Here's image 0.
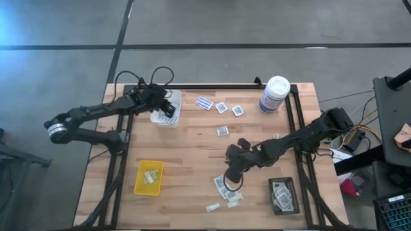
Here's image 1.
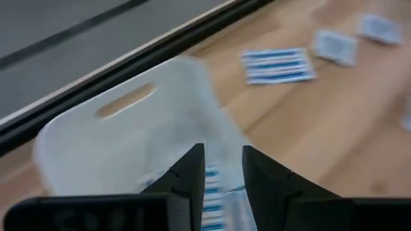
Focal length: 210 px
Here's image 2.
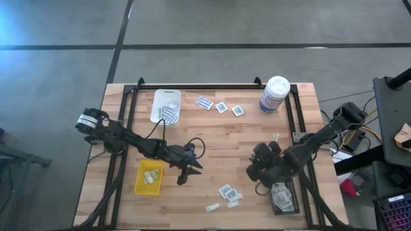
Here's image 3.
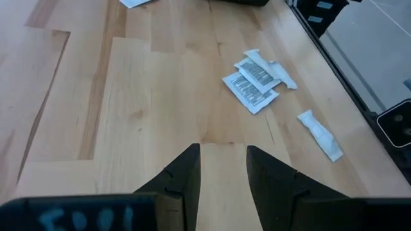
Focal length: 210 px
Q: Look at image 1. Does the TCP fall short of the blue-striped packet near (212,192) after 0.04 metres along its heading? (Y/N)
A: Y
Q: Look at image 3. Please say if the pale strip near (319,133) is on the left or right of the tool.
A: right
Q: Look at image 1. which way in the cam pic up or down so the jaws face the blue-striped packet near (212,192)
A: down
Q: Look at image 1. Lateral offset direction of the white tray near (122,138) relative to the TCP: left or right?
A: left
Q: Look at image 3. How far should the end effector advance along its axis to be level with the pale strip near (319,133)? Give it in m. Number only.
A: 0.118
